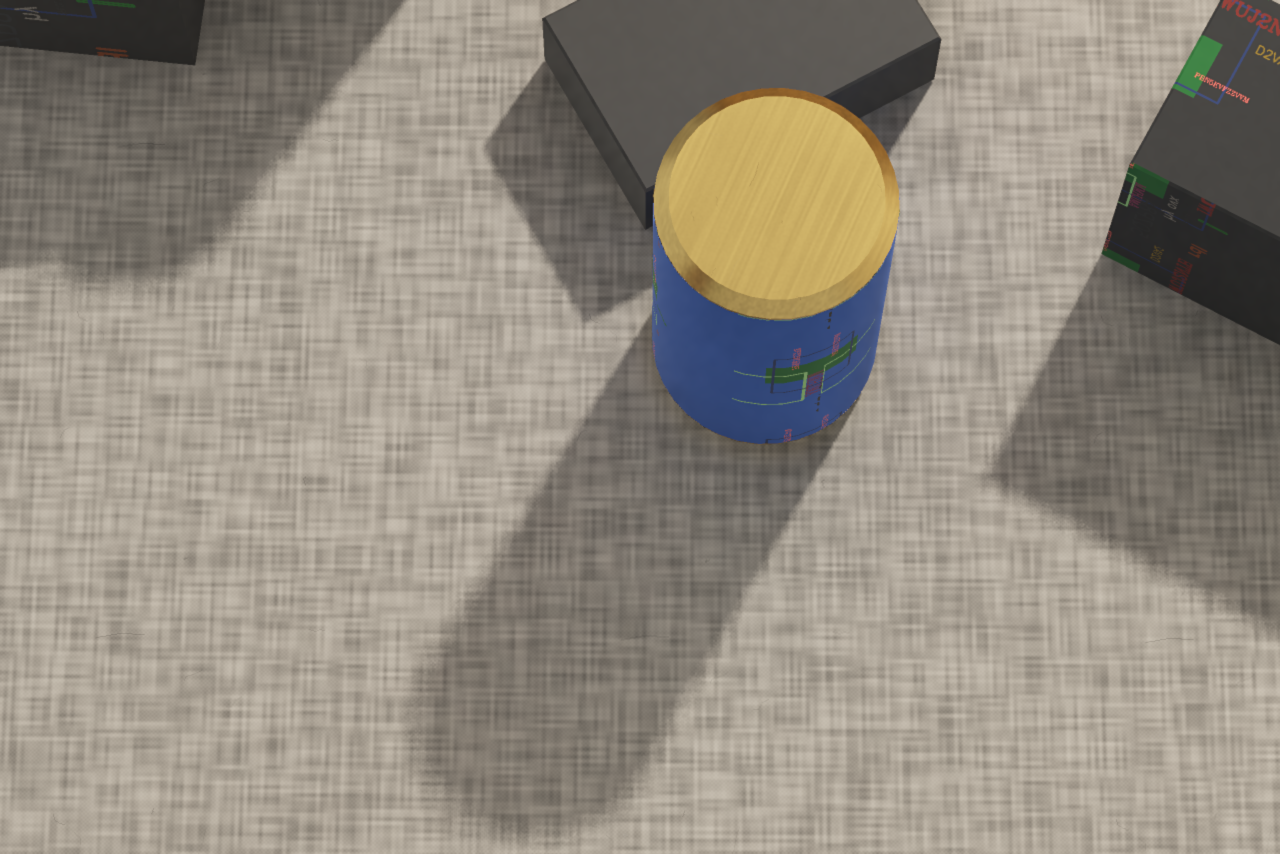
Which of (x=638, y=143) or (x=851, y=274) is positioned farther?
(x=638, y=143)

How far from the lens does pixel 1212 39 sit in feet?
3.855

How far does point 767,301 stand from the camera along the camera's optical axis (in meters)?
1.103

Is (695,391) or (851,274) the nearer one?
(851,274)

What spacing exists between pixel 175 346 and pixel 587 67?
5.77 inches

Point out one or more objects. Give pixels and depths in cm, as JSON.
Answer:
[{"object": "box", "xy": [720, 54], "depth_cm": 122.0}]

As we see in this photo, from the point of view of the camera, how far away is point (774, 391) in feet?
3.825

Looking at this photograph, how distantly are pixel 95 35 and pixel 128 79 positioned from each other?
0.066ft

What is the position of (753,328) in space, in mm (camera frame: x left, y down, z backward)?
(-30, -26, -1115)

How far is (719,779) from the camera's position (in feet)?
3.901

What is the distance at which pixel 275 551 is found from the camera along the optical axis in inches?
47.60

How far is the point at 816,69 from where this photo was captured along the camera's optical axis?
121.8 cm

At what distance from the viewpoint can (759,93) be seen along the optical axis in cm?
112.2

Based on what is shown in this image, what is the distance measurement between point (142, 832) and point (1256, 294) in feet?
1.164

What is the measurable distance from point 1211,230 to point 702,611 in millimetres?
182

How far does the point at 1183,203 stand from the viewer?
3.836 feet

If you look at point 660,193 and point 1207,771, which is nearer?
point 660,193

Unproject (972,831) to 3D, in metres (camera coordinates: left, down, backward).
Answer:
(-0.095, 0.115, -1.185)
